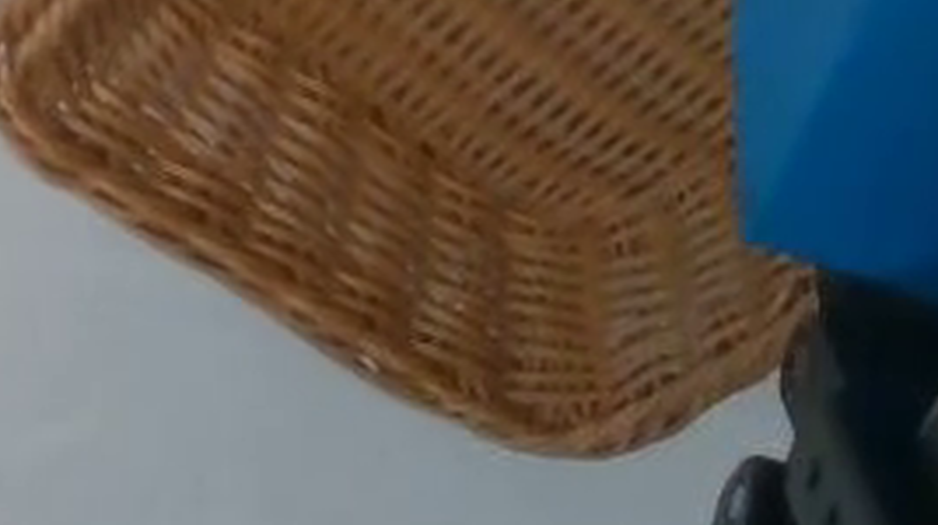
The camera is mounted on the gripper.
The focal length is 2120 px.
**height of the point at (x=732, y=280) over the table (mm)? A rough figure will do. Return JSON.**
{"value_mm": 38}

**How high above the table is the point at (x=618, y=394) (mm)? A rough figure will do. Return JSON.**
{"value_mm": 50}

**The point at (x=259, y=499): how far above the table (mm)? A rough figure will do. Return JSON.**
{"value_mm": 0}

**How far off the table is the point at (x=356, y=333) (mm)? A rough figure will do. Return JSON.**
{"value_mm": 62}

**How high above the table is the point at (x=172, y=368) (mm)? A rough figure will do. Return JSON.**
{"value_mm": 0}

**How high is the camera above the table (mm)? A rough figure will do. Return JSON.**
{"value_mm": 410}

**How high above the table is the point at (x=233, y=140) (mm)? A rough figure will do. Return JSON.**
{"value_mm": 41}

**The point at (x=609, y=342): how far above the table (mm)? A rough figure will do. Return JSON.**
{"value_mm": 36}

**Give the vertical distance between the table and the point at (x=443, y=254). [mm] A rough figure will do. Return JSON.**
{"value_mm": 32}

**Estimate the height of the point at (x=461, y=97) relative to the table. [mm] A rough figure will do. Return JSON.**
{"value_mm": 17}

